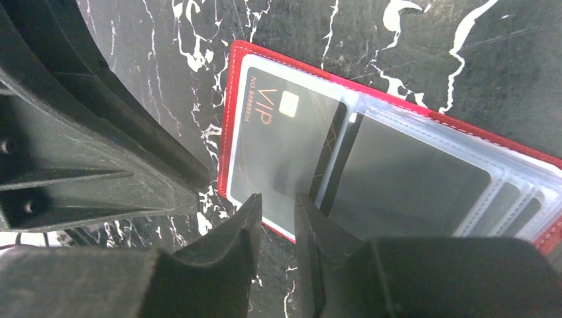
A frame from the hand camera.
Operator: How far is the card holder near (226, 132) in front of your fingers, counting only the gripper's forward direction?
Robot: Still 47 mm.
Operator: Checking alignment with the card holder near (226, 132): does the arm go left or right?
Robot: Left.
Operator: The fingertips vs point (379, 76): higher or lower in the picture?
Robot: The fingertips are lower in the picture.
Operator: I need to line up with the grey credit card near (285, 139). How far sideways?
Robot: It comes to 10 mm right.
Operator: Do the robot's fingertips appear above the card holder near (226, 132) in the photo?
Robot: No.
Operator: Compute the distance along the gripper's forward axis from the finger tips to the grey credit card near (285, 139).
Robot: About 19 mm along the axis.
